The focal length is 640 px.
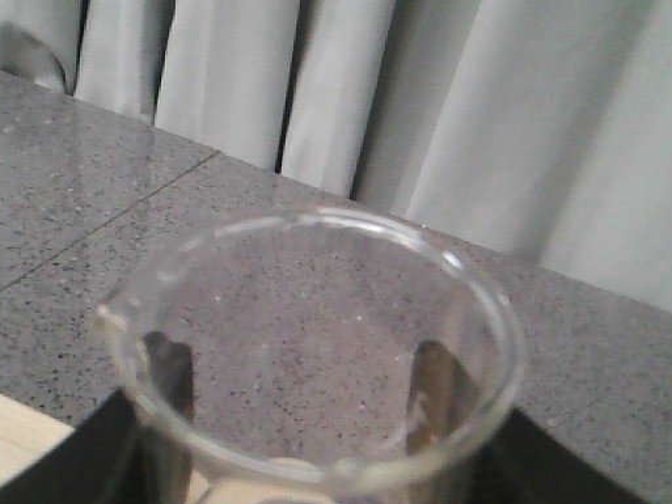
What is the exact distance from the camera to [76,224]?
40.2 centimetres

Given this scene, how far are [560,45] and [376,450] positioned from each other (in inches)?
15.51

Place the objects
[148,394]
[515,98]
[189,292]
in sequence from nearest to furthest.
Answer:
[148,394]
[189,292]
[515,98]

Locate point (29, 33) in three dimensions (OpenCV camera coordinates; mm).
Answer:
(-266, -190, 541)

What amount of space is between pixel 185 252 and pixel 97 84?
1.737 ft

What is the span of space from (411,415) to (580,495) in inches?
0.97

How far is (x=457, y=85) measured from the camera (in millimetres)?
454

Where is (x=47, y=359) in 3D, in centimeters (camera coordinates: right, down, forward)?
(-13.6, 5.1, 30.3)

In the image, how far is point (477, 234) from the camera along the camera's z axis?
51.2cm

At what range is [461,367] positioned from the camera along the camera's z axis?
0.352ft

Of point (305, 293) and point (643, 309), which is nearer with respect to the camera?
point (305, 293)

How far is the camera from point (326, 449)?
0.12 metres

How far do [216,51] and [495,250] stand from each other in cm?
27.3

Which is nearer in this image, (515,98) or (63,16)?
(515,98)

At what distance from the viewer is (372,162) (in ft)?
1.74

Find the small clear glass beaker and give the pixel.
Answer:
(311, 348)

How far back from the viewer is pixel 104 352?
1.036 ft

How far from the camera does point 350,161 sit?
0.52 m
